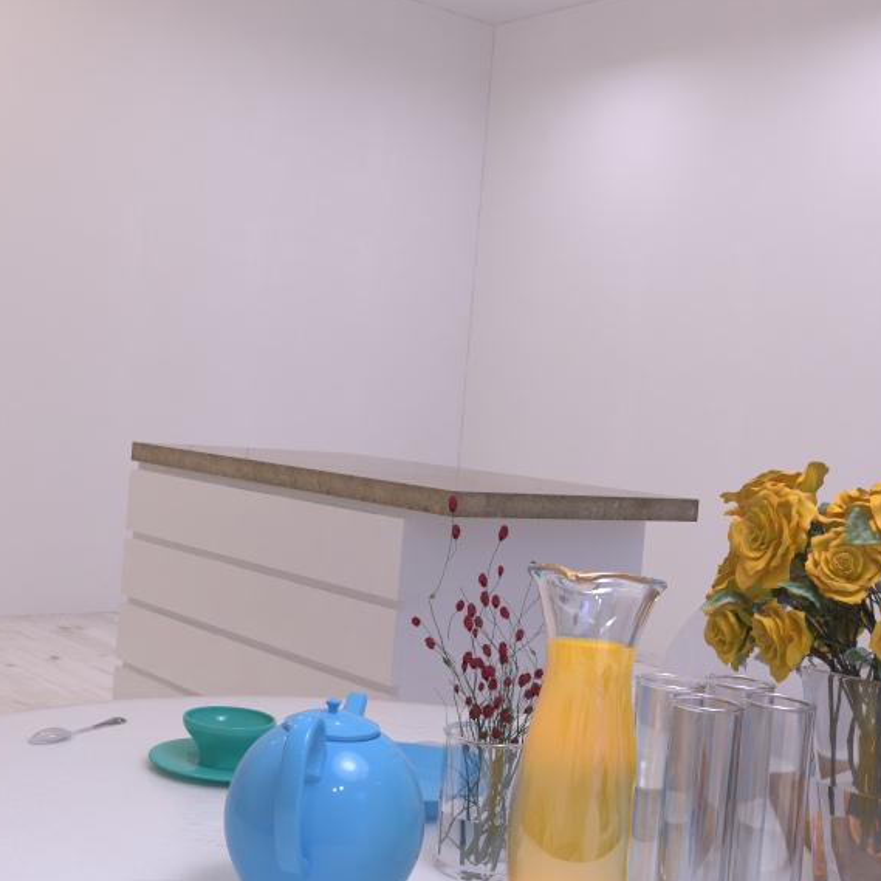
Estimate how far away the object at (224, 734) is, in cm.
129.3
